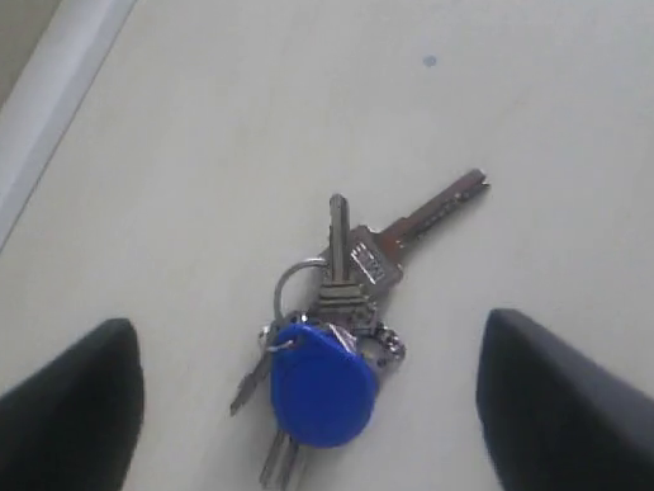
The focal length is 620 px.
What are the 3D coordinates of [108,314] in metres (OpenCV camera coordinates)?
(-0.083, 0.026, 0.235)

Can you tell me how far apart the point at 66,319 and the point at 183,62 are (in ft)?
0.372

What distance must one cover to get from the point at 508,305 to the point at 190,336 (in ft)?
0.364

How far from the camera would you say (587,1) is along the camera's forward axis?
0.733 feet

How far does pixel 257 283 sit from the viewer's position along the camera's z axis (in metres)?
0.225

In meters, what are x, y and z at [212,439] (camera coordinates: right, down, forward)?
(-0.039, 0.066, 0.214)

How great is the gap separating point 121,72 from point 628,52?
195 millimetres

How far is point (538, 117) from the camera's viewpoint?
21.7 cm

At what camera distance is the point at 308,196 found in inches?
9.04

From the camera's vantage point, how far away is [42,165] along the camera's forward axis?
25.7 cm

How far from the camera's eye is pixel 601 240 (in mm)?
203

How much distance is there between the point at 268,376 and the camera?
217 millimetres

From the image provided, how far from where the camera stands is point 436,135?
0.224 meters

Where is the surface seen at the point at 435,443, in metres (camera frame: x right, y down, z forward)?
(0.034, 0.062, 0.199)

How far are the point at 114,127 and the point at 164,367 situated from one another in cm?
10.3

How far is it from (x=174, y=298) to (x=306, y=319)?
5.4 centimetres

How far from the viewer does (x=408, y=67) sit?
9.18 inches

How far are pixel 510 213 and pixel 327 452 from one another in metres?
0.099
